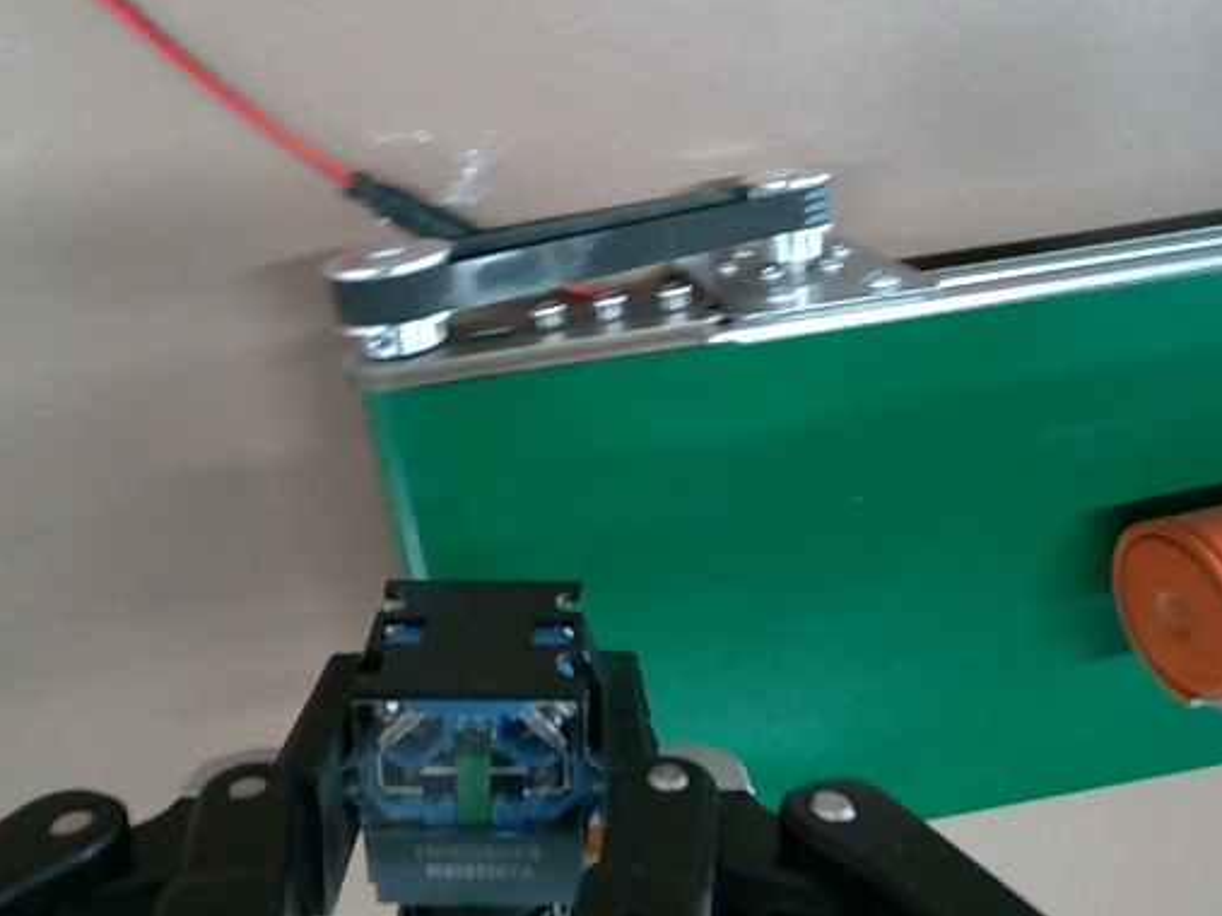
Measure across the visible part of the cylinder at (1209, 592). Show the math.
Actual size ≈ 4.5 cm
Endpoints: (1209, 509), (1209, 705)
Size in pixels = 705 − 509 = 196 px
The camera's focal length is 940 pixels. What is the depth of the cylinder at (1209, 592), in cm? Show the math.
Distance from the camera = focal length × actual size ÷ size in pixels = 940 × 4.5 ÷ 196 = 21.6 cm
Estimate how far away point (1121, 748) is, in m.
0.254
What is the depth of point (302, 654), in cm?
30.2
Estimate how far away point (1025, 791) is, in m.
0.256
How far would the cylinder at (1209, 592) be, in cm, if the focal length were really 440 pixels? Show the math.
Distance from the camera = focal length × actual size ÷ size in pixels = 440 × 4.5 ÷ 196 = 10.1 cm
